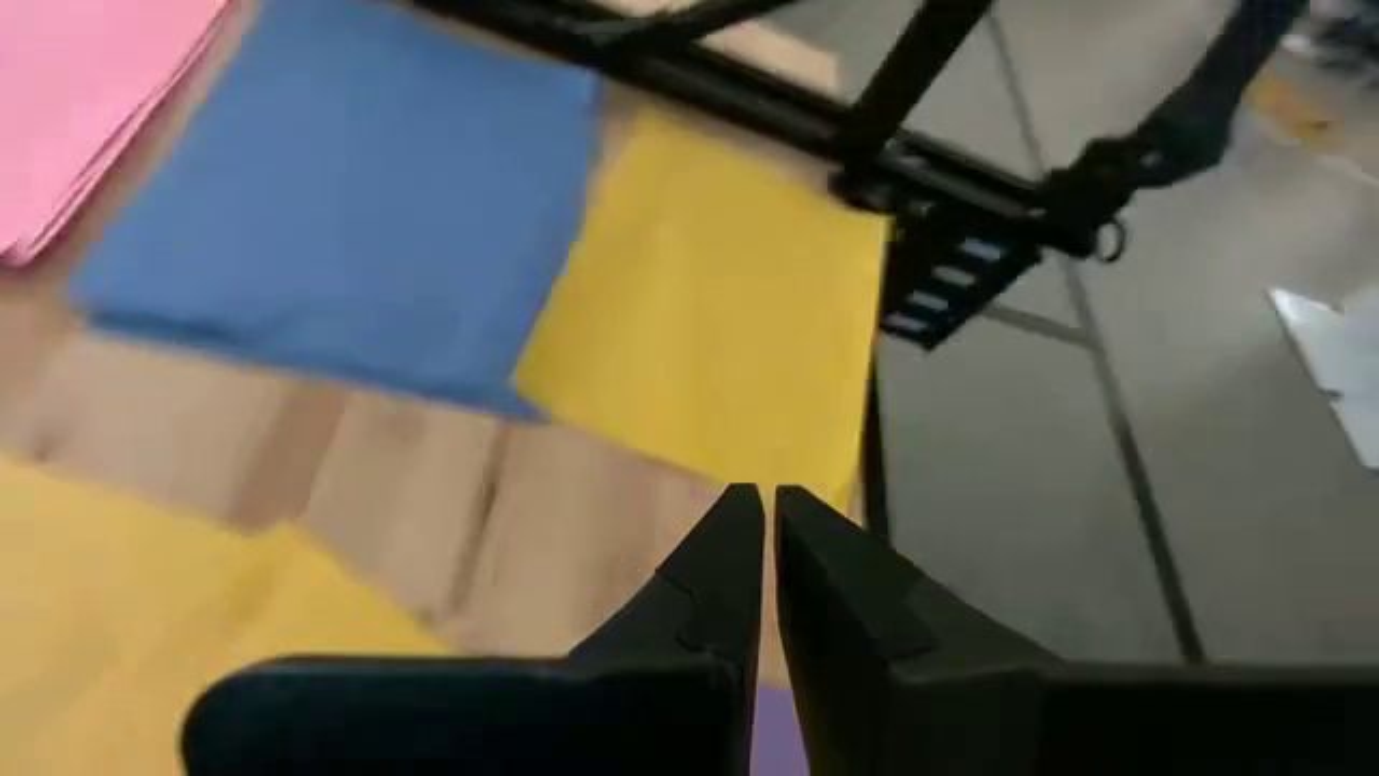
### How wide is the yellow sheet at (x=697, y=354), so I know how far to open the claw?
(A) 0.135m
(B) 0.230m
(B) 0.230m

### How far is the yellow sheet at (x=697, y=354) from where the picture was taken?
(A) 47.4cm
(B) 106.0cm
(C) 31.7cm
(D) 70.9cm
(A) 47.4cm

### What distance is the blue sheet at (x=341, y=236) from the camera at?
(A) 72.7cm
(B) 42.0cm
(B) 42.0cm

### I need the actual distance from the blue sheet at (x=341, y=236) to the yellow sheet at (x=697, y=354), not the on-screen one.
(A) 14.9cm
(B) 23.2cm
(B) 23.2cm

